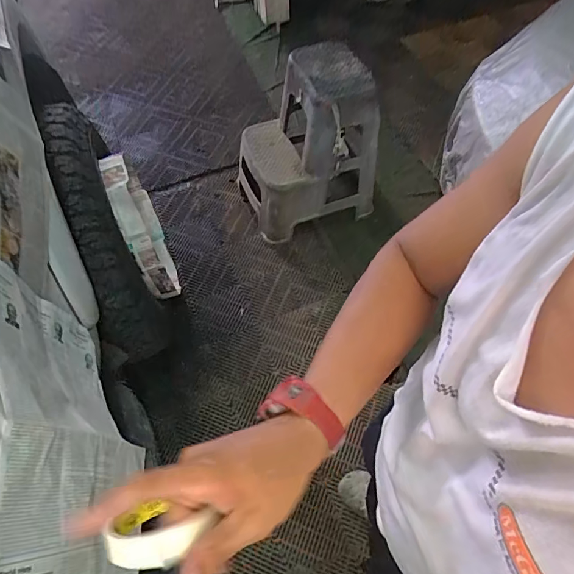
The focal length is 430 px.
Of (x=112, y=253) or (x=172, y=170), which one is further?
(x=172, y=170)

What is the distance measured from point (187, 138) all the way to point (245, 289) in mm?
988

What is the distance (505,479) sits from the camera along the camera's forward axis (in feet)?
0.906

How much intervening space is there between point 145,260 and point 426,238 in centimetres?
101.7

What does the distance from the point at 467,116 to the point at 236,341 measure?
1.200 metres

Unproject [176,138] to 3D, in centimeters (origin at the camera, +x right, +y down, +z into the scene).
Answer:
(-57.9, -77.7, 226.4)

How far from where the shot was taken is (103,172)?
1.217m

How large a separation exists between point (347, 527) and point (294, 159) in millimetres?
1270

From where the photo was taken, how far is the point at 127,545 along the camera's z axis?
298 millimetres

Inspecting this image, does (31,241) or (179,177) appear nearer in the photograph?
(31,241)

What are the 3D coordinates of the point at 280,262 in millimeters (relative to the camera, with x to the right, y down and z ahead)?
(-27, -101, 1811)

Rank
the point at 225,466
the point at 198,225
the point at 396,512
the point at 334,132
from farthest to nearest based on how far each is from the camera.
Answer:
1. the point at 198,225
2. the point at 334,132
3. the point at 396,512
4. the point at 225,466

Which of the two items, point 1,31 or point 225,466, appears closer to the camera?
point 225,466

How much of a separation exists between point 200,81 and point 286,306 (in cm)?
145.6

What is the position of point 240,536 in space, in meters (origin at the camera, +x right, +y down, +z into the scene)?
(-0.032, 0.174, 0.301)

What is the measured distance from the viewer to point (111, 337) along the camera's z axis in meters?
1.114

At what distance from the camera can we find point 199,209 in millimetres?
2032

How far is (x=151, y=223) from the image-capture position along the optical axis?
5.305 feet

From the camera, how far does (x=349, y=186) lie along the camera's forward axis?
180.1cm

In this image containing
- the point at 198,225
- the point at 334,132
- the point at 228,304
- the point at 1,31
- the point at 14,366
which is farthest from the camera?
the point at 198,225

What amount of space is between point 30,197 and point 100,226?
0.385m

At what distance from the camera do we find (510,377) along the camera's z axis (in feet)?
0.848

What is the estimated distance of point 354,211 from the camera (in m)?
1.904
